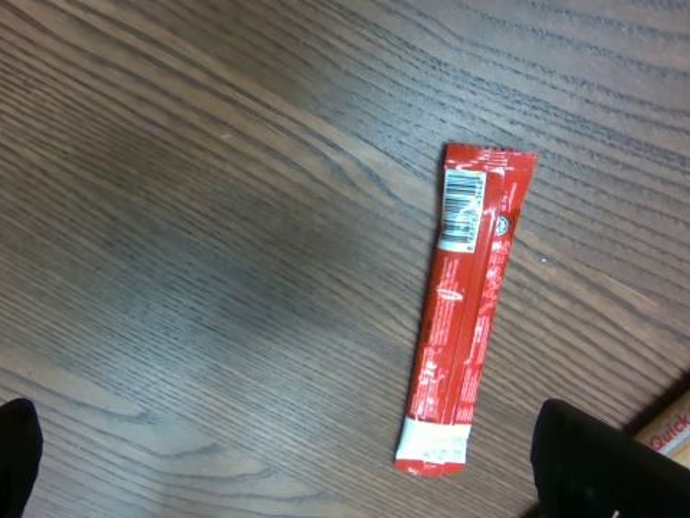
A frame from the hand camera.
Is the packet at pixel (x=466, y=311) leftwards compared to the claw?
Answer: no
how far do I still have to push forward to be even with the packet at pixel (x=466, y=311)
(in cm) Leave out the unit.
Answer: 10.0
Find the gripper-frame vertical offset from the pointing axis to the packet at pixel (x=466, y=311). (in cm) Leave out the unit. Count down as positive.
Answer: 3.6
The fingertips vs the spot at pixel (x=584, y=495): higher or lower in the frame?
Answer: higher
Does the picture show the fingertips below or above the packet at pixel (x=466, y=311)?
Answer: below
